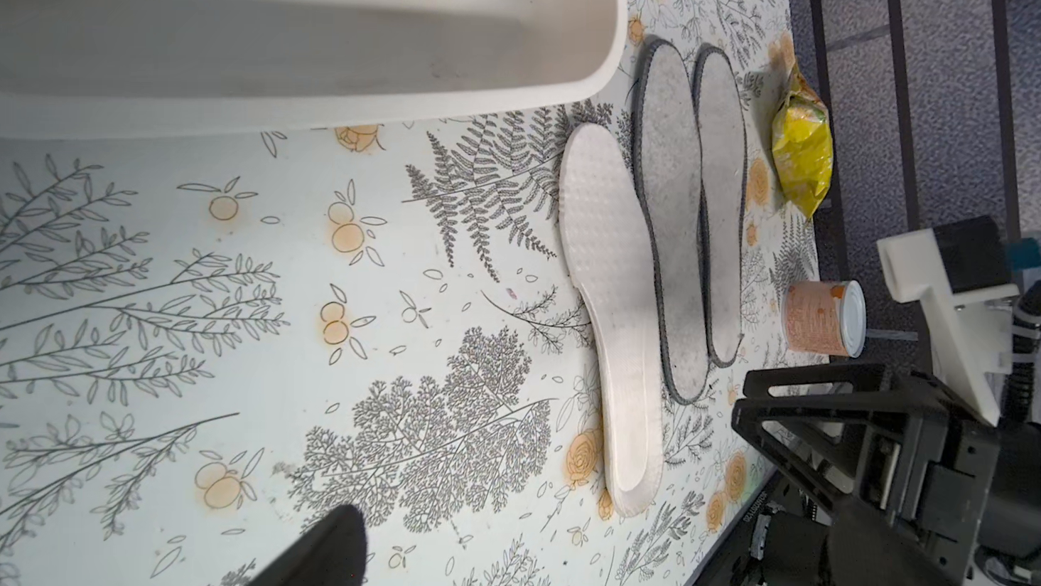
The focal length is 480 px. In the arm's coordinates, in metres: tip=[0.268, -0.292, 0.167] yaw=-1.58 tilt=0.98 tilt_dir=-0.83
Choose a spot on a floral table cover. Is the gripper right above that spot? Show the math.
Floral table cover: at (222, 336)
Where the gripper would land: (327, 420)
Gap right in the picture ≈ -0.036 m
Gap up in the picture ≈ 0.033 m
Picture right, in the arm's axes = (cos(yaw), sin(yaw)) = (cos(-1.58), sin(-1.58)) = (-0.009, -1.000)
Picture up, in the arm's axes = (-sin(yaw), cos(yaw)) = (1.000, -0.009)
Move = gap right × picture right + gap up × picture up = -0.036 × (-0.009, -1.000) + 0.033 × (1.000, -0.009) = (0.033, 0.036) m
Target = tip + move = (0.268, -0.292) + (0.033, 0.036) = (0.301, -0.256) m
Distance to move = √(0.033² + 0.036²) = 0.049 m
Lined up (within 0.02 m)? 0.049 ≥ 0.02, so no
